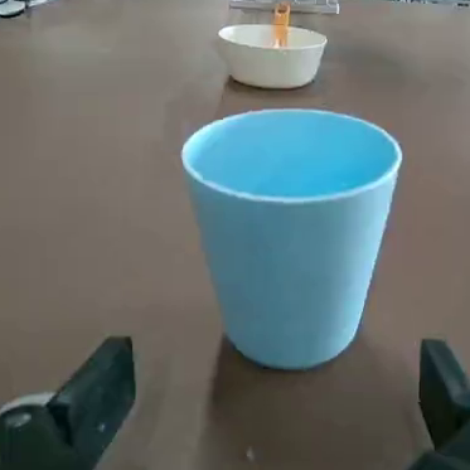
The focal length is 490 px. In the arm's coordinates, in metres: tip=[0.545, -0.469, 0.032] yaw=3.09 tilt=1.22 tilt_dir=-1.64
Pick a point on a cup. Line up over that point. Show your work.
Cup: pixel (292, 231)
Spot straight below the gripper: (276, 419)
Error right in the picture ~ 0.003 m
Error up in the picture ~ 0.008 m
Picture right, in the arm's axes = (cos(yaw), sin(yaw)) = (cos(3.09), sin(3.09)) = (-0.999, 0.052)
Picture up, in the arm's axes = (-sin(yaw), cos(yaw)) = (-0.052, -0.999)
Move = error right * picture right + error up * picture up = 0.003 * (-0.999, 0.052) + 0.008 * (-0.052, -0.999) = (-0.003, -0.008) m
New position = tip + move = (0.545, -0.469) + (-0.003, -0.008) = (0.542, -0.477) m
Length of the move = sqrt((-0.003)**2 + (-0.008)**2) = 0.009 m
Lined up to begin with (within 0.02 m)? 0.009 < 0.02, so yes
